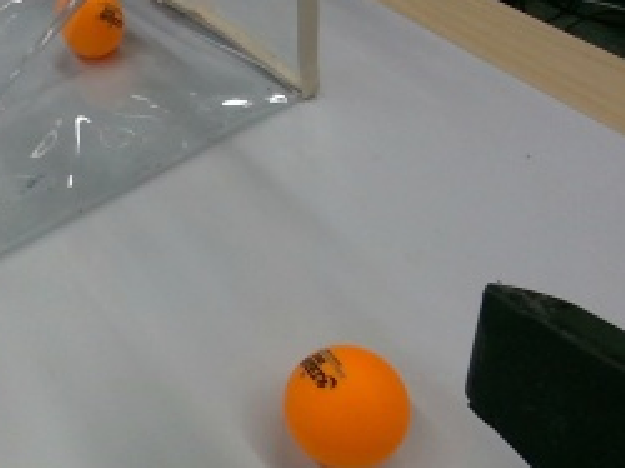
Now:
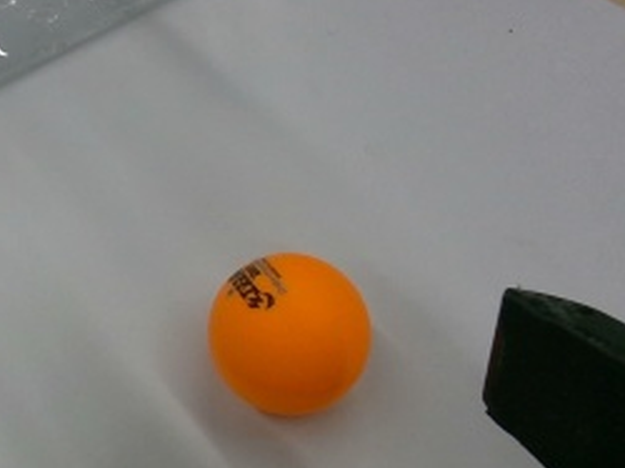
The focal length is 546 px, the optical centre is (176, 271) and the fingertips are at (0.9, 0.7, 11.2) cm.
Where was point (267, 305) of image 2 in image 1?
[331, 386]
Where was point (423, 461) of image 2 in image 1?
out of view
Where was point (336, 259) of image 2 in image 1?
[383, 351]
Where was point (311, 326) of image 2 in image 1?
[364, 402]
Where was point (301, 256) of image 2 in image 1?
[356, 348]
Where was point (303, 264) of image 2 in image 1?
[358, 354]
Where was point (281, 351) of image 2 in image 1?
[342, 421]
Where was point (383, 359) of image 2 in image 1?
[422, 429]
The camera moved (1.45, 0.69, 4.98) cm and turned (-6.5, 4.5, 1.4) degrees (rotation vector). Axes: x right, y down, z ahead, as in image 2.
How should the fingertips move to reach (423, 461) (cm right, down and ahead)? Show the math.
In image 1: out of view, so can't triangulate
Depth ≈ 14.0 cm
Right of the camera = (x - centre x) * depth / focal length = (423 - 176) * 14.0 / 546 = 6.3 cm
Down from the camera = (y - centre y) * depth / focal length = (461 - 271) * 14.0 / 546 = 4.9 cm
Offset = (right, down, depth) - fingertips = (6.3, 4.9, 14.0) - (0.9, 0.7, 11.2) = (5.4, 4.2, 2.8) cm
Is that point where the fingertips would close? no
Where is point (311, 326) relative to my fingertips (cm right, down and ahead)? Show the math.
In image 1: (364, 402)
Lens distortion: small
Without the rotation = (364, 402) rotated by (6.5, -4.5, -1.4) degrees = (316, 332)
Shift in y = 332 - 326 = 6 px, too small to triangulate
Depth ≈ 11.8 cm
Right of the camera = (x - centre x) * depth / focal length = (311 - 176) * 11.8 / 546 = 2.9 cm
Down from the camera = (y - centre y) * depth / focal length = (326 - 271) * 11.8 / 546 = 1.2 cm
Offset = (right, down, depth) - fingertips = (2.9, 1.2, 11.8) - (0.9, 0.7, 11.2) = (2.0, 0.5, 0.6) cm
Is that point where the fingertips would close? maybe
